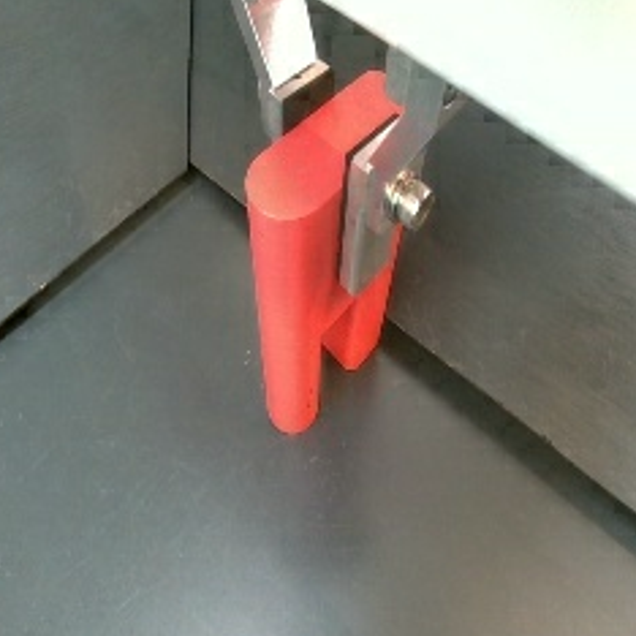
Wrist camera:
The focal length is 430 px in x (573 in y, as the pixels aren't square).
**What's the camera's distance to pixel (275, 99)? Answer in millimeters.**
I'd say 133 mm.

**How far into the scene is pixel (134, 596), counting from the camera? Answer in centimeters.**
It's roughly 16.0 cm from the lens.

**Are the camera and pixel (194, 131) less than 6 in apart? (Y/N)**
N

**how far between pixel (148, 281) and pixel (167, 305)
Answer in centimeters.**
Close to 2.1 cm.

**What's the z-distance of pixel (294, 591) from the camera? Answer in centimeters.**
The depth is 16.0 cm.

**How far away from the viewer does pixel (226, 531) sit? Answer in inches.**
The depth is 6.8 in.

